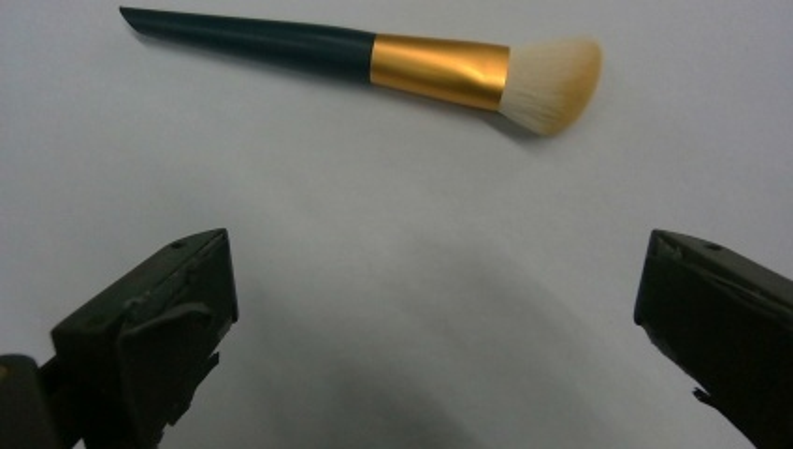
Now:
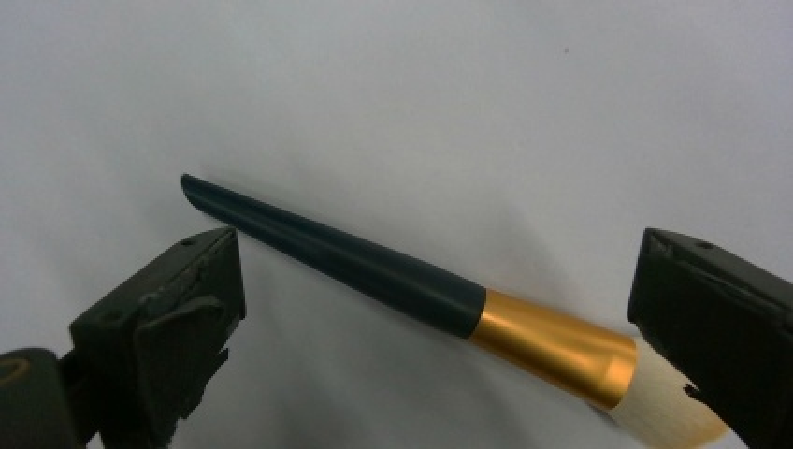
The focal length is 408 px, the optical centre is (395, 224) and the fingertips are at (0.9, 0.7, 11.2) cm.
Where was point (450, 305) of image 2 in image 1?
[345, 46]
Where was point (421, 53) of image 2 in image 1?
out of view
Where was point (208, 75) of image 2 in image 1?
out of view
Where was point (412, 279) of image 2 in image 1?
[313, 35]
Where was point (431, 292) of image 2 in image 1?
[329, 41]
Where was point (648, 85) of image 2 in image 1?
out of view
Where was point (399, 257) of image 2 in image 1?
[301, 25]
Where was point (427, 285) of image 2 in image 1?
[325, 36]
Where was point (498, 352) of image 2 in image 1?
[394, 83]
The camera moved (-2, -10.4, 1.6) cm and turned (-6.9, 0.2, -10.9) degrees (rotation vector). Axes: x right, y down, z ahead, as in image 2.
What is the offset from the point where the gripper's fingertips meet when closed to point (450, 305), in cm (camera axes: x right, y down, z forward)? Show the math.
Match in image 1: (345, 46)
Lens distortion: small
With the camera's turn undone = (345, 46) rotated by (6.9, -0.2, 10.9) degrees = (382, -23)
Disparity in y = -23 - 305 = -328 px
Pixels from centre = -23 - 224 = -247 px
Depth = (focal length × move down - pixels from centre × move ahead) / disparity = (408 × (-10.4) - (-247) × 1.6) / (-328) = (-4243.2 - (-395.2)) / (-328) = -3848 / (-328) = 11.7 cm
Right of the camera = (x - centre x) × depth / focal length = (450 - 395) × 11.7 / 408 = 1.6 cm
Down from the camera = (y - centre y) × depth / focal length = (305 - 224) × 11.7 / 408 = 2.3 cm
Offset = (right, down, depth) - fingertips = (1.6, 2.3, 11.7) - (0.9, 0.7, 11.2) = (0.7, 1.6, 0.5) cm
Would the fingertips close on that exact spot? maybe
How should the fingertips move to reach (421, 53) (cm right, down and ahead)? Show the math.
Match in image 1: out of view, so can't triangulate
Depth ≈ 13.4 cm
Right of the camera = (x - centre x) × depth / focal length = (421 - 395) × 13.4 / 408 = 0.9 cm
Down from the camera = (y - centre y) × depth / focal length = (53 - 224) × 13.4 / 408 = -5.6 cm
Offset = (right, down, depth) - fingertips = (0.9, -5.6, 13.4) - (0.9, 0.7, 11.2) = (0.0, -6.3, 2.2) cm
Would the fingertips close on that exact spot? no
